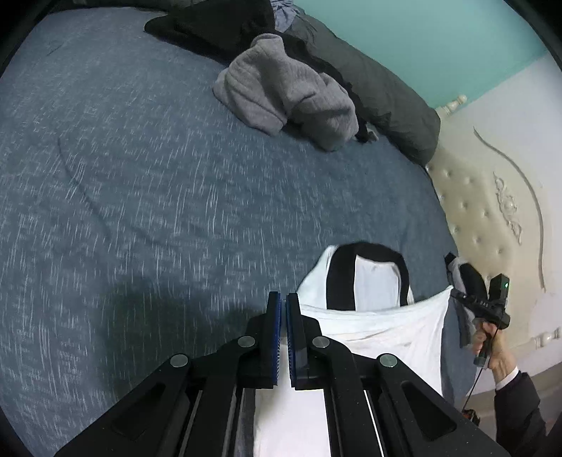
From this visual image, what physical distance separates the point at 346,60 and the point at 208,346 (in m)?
1.036

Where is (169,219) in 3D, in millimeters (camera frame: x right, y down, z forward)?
(-107, -10, 193)

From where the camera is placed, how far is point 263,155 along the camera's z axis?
1.053 ft

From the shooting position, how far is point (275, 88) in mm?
310

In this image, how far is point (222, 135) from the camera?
0.934 feet

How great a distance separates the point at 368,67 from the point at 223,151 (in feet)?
3.069

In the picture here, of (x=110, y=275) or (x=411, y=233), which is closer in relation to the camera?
(x=110, y=275)

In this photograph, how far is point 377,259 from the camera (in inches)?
14.66

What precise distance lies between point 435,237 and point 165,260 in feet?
3.249

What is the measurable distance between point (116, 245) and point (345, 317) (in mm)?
217

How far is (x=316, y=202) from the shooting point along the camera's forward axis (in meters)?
0.355

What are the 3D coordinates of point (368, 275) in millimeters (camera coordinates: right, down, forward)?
(147, 77, 342)

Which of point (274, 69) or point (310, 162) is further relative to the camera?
point (310, 162)

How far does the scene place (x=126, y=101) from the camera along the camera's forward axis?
210 millimetres

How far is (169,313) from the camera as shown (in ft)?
0.503

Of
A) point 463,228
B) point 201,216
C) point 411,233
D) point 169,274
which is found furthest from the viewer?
point 463,228

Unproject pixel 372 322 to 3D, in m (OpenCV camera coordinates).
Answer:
(0.098, 0.100, 0.205)

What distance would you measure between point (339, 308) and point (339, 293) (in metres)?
0.022

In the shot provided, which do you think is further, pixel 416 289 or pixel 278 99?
pixel 416 289

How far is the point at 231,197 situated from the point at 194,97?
0.200m

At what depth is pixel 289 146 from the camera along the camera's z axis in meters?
0.383

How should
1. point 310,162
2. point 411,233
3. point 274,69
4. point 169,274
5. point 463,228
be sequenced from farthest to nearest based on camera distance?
1. point 463,228
2. point 411,233
3. point 310,162
4. point 274,69
5. point 169,274

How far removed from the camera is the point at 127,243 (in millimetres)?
156
